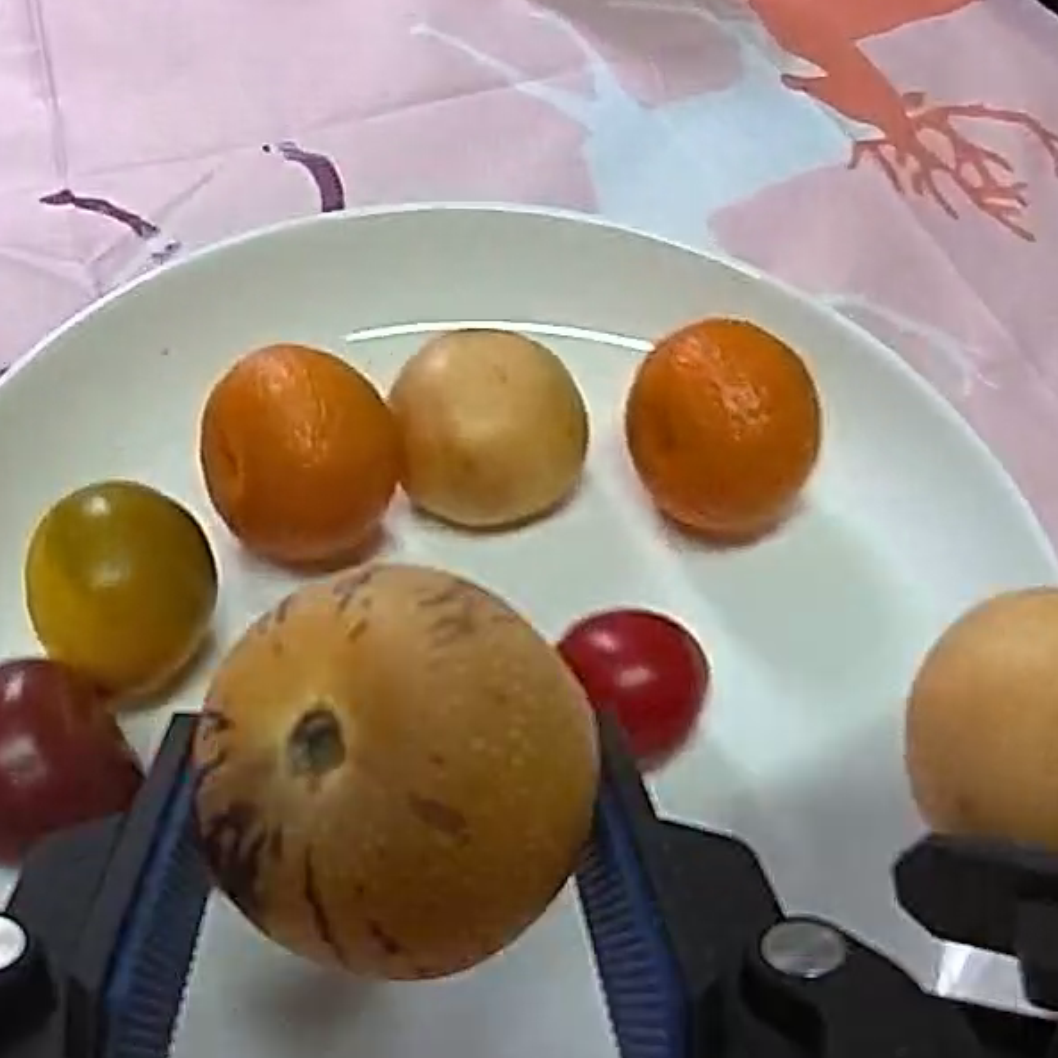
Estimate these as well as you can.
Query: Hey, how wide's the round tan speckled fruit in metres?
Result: 0.04 metres
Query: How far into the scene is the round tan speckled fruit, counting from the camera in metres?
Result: 0.09 metres
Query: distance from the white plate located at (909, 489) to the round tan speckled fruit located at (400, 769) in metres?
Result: 0.19 metres
